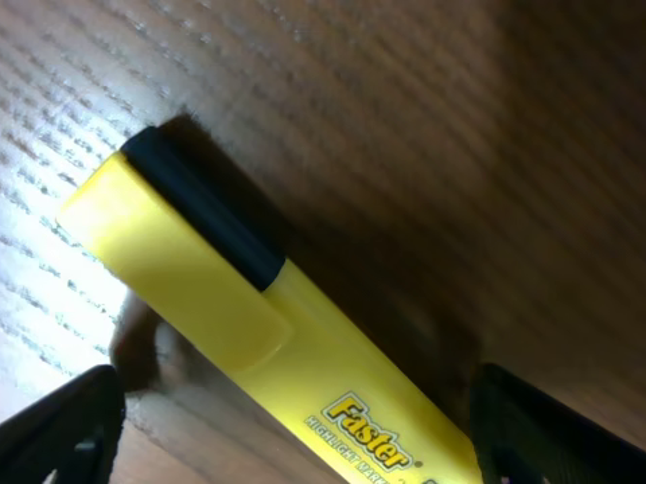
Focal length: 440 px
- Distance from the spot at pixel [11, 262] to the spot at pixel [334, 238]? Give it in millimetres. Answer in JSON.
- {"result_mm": 66}
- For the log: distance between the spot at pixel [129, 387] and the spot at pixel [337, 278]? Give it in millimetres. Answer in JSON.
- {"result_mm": 54}
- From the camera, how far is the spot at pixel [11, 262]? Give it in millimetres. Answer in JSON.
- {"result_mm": 85}
